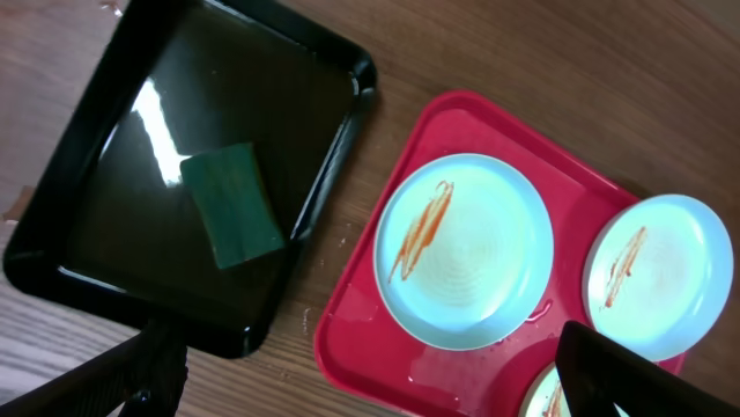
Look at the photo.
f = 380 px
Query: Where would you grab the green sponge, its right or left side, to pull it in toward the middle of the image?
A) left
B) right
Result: B)
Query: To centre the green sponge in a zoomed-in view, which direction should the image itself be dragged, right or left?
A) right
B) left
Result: A)
